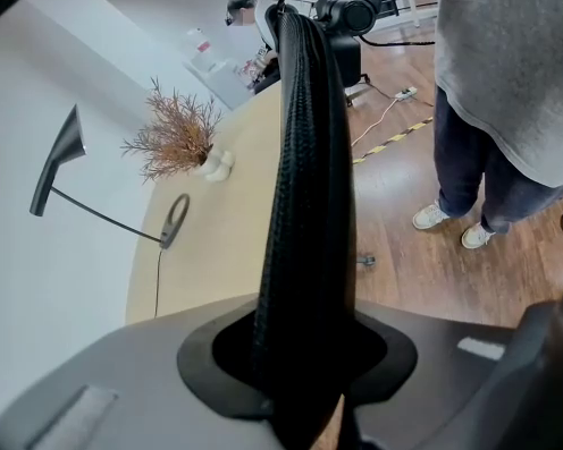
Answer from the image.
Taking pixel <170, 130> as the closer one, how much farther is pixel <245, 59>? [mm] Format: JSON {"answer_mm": 892}
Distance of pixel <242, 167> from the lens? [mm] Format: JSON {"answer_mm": 434}
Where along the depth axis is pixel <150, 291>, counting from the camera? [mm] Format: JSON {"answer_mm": 532}
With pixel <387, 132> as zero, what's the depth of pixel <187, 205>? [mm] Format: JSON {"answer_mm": -438}
